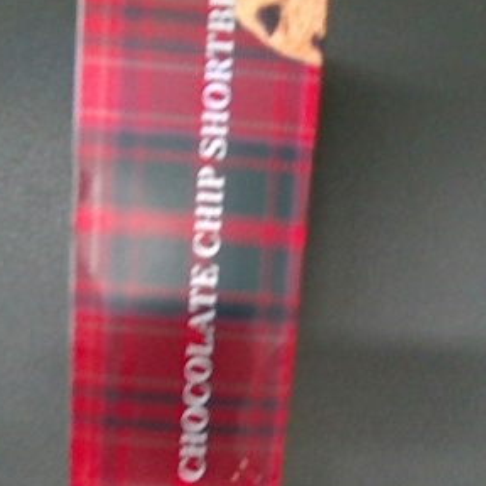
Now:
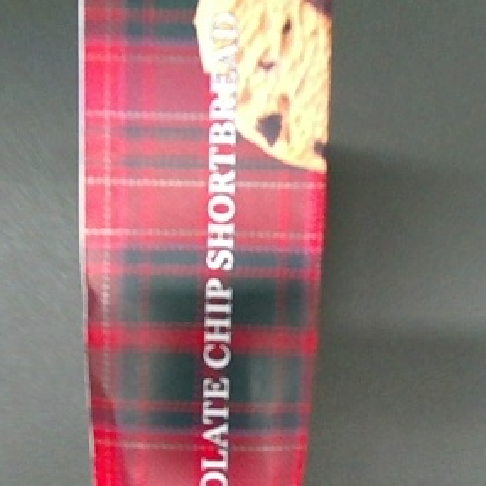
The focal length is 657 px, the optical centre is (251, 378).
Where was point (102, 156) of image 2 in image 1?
moved
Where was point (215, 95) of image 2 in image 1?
moved
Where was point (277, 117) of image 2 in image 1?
moved
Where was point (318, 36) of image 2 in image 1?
moved
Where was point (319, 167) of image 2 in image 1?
moved
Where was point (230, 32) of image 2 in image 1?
out of view
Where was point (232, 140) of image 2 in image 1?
moved
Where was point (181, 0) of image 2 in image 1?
out of view
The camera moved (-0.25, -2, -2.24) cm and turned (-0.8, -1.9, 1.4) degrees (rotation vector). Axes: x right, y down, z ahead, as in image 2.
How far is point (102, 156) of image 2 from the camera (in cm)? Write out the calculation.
In image 1: it moved, so can't triangulate
Estimated depth ≈ 9.3 cm
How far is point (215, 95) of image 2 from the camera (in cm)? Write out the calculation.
In image 1: it moved, so can't triangulate
Estimated depth ≈ 9.1 cm
